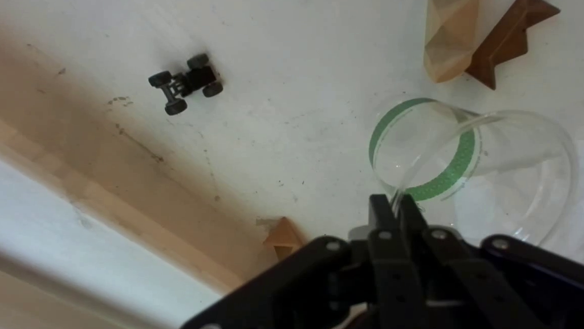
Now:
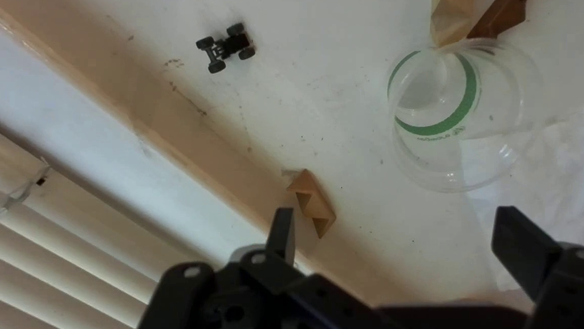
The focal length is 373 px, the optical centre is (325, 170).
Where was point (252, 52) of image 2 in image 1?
[219, 88]
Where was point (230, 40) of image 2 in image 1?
[191, 74]
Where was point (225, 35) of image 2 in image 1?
[185, 68]
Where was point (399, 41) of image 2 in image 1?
[390, 74]
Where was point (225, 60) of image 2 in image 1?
[185, 98]
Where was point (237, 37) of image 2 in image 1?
[200, 70]
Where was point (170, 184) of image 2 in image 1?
[119, 259]
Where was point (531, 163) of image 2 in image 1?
[528, 200]
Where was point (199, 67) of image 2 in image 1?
[153, 105]
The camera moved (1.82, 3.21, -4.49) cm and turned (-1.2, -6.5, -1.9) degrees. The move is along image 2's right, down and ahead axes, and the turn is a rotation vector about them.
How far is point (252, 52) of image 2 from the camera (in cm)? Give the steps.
In image 1: (219, 88)
Lens distortion: small
Without the rotation = (219, 88) rotated by (1.2, 6.5, 1.9) degrees = (266, 79)
Parallax in y = 79 − 52 = 27 px
Pixels from centre = 79 − 170 = -91 px
Depth = (focal length × move down − pixels from centre × move ahead) ÷ parallax = (373 × 3.21 − (-91) × (-4.49)) ÷ 27 = (1197.33 − 408.59) ÷ 27 = 788.74 ÷ 27 = 29.2 cm
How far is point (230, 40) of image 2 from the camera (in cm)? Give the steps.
In image 1: (191, 74)
Lens distortion: small
Without the rotation = (191, 74) rotated by (1.2, 6.5, 1.9) degrees = (240, 65)
Parallax in y = 65 − 40 = 25 px
Pixels from centre = 65 − 170 = -105 px
Depth = (focal length × move down − pixels from centre × move ahead) ÷ parallax = (373 × 3.21 − (-105) × (-4.49)) ÷ 25 = (1197.33 − 471.45) ÷ 25 = 725.88 ÷ 25 = 29.0 cm
